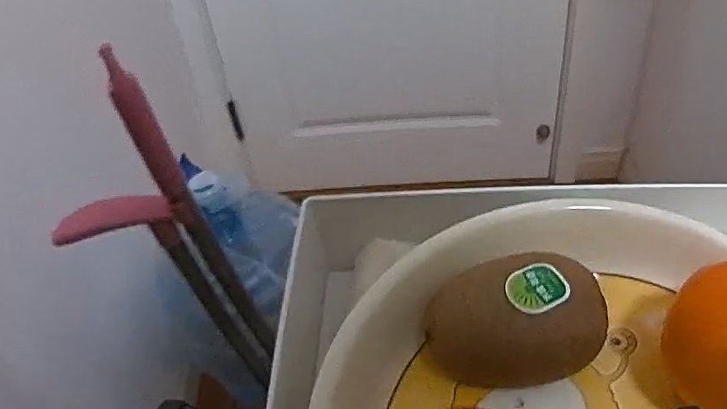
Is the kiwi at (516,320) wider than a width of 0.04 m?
Yes.
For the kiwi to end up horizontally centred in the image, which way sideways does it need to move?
Left.
